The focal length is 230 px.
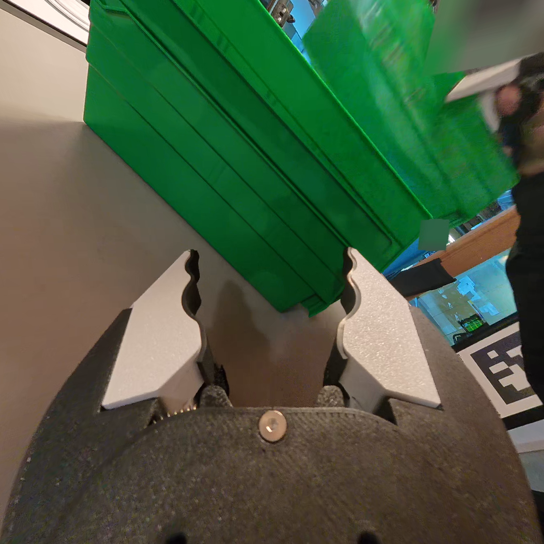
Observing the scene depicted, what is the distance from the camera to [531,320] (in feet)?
1.107

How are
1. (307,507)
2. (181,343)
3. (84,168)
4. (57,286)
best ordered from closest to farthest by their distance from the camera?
(307,507) → (181,343) → (57,286) → (84,168)

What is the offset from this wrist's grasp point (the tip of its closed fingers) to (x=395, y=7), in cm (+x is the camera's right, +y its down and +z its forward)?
(11.9, -23.9, 6.8)

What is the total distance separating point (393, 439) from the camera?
48 millimetres

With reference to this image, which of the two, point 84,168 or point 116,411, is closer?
point 116,411

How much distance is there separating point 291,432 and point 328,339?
24.1 cm

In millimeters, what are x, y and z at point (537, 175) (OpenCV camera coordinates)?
(320, -116, 275)

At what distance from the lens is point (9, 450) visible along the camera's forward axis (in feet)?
0.276

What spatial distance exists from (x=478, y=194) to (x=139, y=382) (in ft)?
1.101

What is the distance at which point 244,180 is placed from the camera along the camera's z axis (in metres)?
0.181

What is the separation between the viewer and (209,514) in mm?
39

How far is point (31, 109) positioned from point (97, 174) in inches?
2.73

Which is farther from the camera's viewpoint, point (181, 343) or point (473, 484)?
point (181, 343)

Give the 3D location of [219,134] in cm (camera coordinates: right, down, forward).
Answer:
(-3.9, -10.3, 17.1)

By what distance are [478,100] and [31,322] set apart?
392mm

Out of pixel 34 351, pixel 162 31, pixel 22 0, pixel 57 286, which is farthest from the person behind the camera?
pixel 22 0

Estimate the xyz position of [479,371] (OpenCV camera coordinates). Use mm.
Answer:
(576, 276, 633)

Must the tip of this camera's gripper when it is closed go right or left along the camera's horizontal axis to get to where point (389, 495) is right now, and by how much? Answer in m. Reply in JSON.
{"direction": "right", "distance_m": 0.021}

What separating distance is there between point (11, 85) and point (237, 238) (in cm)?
21.4

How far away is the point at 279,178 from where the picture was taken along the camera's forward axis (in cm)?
17.1

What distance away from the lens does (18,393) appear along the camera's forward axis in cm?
9.4

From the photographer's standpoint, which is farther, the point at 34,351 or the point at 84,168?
the point at 84,168

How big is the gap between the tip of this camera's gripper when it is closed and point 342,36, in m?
0.261

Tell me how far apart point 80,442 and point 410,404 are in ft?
0.259

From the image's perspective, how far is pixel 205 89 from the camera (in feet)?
0.525

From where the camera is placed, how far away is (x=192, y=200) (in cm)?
20.9

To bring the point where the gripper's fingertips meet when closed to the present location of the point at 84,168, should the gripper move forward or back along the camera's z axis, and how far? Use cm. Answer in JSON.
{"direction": "forward", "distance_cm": 3.1}
